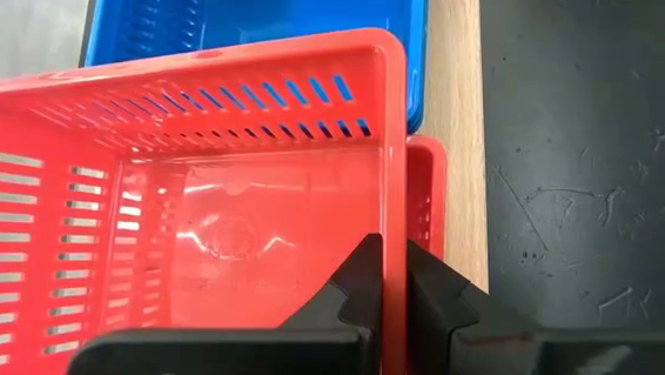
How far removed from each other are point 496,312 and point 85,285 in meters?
0.19

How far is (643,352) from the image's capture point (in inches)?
1.33

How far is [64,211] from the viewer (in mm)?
179

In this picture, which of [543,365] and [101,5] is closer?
[543,365]

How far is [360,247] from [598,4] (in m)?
0.27

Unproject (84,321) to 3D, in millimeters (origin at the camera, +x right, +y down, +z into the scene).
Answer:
(-118, 64, 186)

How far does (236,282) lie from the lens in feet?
0.57

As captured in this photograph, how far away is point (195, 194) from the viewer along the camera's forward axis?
0.19m

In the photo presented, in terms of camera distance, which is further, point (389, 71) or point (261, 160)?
point (261, 160)

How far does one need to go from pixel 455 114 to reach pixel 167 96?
0.541 feet

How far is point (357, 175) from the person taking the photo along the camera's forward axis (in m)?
0.16

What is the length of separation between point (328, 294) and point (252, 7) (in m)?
0.28

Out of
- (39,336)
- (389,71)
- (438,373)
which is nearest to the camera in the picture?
(438,373)

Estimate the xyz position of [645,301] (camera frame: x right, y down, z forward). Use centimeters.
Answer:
(19.7, 7.2, 22.8)

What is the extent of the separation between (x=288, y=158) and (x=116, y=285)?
0.11m

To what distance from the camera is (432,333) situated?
65 mm

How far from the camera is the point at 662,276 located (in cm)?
22.6

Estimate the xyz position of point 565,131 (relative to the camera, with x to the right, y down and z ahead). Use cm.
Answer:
(15.8, -3.8, 24.8)

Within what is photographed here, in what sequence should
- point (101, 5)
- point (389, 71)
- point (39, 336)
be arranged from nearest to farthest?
point (389, 71) < point (39, 336) < point (101, 5)

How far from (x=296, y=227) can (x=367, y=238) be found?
0.07m

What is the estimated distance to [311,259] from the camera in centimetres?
16.3

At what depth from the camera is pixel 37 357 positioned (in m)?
0.17

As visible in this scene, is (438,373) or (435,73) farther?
(435,73)
